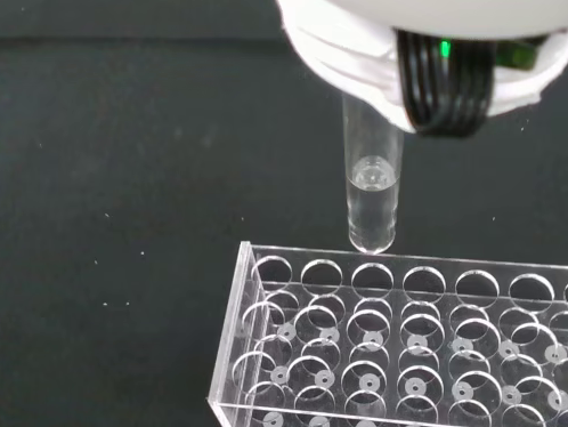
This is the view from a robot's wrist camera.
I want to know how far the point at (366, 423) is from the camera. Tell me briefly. In camera coordinates, the point at (366, 423) has a depth of 14.4 inches.
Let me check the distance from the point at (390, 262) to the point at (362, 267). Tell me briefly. distance from the point at (390, 262) to the point at (362, 267) is roughly 0.7 inches
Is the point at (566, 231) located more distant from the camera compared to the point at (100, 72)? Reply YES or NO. NO
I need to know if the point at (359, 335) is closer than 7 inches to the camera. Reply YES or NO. NO
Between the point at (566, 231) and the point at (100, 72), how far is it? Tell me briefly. Measured in 3D, the distance from the point at (100, 72) to the point at (566, 231) is 13.9 inches.
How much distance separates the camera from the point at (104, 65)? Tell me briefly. Looking through the camera, the point at (104, 65) is about 21.3 inches away.
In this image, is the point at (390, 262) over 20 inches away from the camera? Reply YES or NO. NO
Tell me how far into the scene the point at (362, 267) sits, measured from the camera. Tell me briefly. The camera sees the point at (362, 267) at a depth of 16.3 inches.
